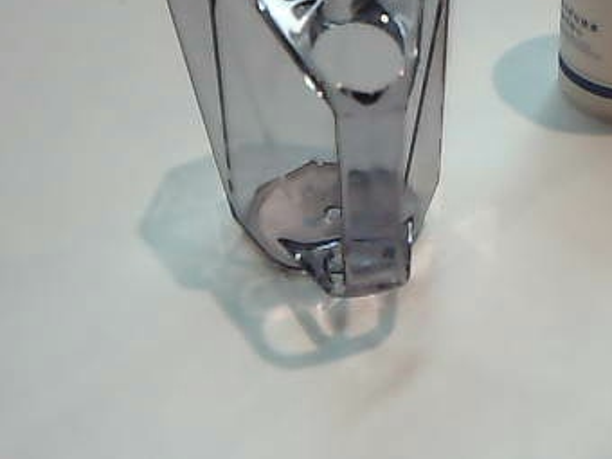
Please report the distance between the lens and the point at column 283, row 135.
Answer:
The point at column 283, row 135 sits 21.4 cm from the camera.
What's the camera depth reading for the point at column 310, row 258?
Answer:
The camera depth at the point at column 310, row 258 is 24.2 cm.
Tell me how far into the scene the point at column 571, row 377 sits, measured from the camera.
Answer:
From where the picture was taken, the point at column 571, row 377 is about 22.6 cm away.
